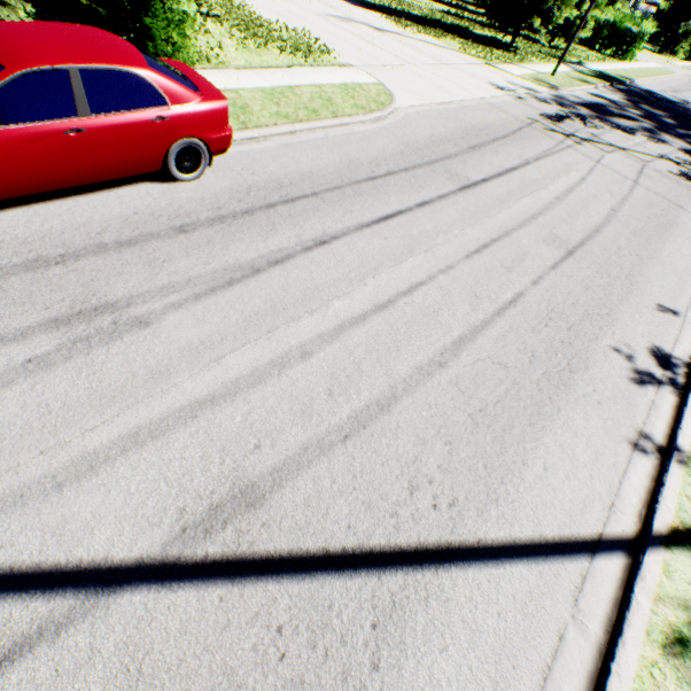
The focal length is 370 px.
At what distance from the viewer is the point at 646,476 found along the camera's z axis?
446 centimetres

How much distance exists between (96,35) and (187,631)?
22.9 ft

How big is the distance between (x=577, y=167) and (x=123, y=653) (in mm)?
14425

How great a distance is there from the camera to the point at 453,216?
24.3 ft

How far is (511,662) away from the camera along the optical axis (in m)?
3.00

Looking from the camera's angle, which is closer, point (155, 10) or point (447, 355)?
point (447, 355)

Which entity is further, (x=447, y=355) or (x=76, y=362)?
(x=447, y=355)

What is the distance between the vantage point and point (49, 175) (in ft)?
15.2

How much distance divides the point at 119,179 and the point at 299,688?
20.7 feet

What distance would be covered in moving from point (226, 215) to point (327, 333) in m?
2.72

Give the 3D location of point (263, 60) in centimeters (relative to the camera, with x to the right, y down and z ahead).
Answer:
(-245, -854, 1079)

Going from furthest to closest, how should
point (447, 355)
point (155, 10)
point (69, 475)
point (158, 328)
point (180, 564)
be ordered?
point (155, 10)
point (447, 355)
point (158, 328)
point (69, 475)
point (180, 564)

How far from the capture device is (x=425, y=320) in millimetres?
5259

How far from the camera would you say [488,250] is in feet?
22.5

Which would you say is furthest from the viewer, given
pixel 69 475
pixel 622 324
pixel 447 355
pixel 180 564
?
pixel 622 324

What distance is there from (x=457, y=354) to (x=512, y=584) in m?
2.62

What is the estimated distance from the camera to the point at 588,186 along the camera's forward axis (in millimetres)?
10311

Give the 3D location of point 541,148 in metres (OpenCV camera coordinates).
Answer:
(6.21, -6.25, 11.48)

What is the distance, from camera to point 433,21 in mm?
23142

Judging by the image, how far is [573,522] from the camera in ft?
12.7

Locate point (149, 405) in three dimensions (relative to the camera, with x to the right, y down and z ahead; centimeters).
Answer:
(-190, 58, 360)

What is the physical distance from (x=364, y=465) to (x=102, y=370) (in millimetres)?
2803

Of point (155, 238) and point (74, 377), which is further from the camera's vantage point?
point (155, 238)
